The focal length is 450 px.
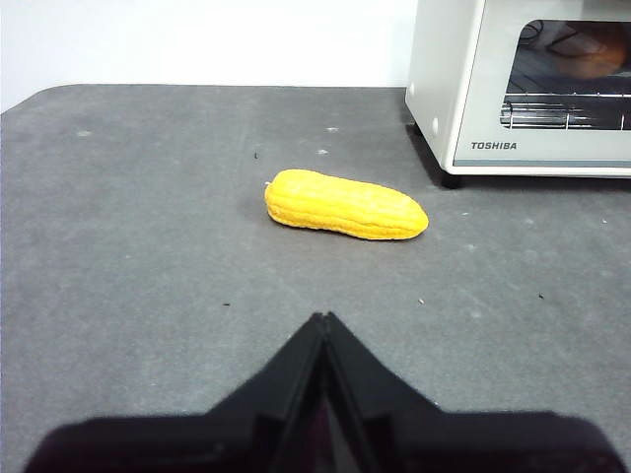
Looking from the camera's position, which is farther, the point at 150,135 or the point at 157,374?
the point at 150,135

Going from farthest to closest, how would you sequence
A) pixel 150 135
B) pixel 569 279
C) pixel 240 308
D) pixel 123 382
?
pixel 150 135
pixel 569 279
pixel 240 308
pixel 123 382

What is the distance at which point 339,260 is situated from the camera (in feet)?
1.123

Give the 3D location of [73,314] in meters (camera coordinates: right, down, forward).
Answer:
(-0.160, 0.050, 0.289)

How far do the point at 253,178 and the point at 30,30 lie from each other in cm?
47.2

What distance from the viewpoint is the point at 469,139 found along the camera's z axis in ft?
1.306

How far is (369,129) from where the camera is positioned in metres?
0.573

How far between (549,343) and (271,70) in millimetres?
592

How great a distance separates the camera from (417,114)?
0.510 metres

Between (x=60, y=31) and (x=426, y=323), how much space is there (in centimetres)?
68.0

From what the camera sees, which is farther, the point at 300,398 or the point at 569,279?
the point at 569,279

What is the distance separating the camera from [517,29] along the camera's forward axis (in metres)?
0.345

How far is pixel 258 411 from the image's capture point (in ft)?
0.258

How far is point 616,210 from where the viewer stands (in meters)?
0.416

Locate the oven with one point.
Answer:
(523,83)

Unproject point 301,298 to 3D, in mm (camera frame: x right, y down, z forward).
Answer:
(-15, 42, 306)

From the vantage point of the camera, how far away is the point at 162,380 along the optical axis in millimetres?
249

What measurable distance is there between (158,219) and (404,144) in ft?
0.984

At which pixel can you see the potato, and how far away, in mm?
[598, 58], 362 mm
